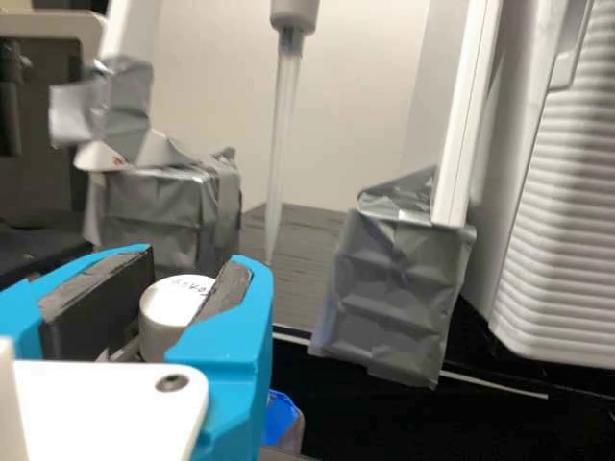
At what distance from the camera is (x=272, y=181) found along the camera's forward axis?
0.300 m

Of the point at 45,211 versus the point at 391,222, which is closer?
the point at 391,222

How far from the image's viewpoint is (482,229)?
12.75 inches

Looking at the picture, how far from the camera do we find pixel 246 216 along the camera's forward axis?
2.348 feet

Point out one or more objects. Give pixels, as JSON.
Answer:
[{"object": "small grey cap", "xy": [176, 308]}]

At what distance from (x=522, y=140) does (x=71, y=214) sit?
49.2 centimetres

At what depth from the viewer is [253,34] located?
0.911 m

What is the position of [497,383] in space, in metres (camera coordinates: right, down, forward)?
(0.146, 0.117, 0.325)

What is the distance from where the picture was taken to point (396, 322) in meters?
0.298

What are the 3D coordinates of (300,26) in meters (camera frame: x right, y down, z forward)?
(-0.005, -0.137, 0.282)

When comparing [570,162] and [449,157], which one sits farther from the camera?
[449,157]

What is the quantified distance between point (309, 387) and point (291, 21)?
0.305 meters

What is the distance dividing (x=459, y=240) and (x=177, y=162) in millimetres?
263

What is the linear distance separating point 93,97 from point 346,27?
0.666 m

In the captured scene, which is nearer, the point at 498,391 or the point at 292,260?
the point at 498,391

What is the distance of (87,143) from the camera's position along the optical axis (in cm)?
32.6

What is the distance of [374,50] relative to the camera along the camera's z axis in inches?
33.56

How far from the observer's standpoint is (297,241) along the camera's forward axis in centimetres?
61.0
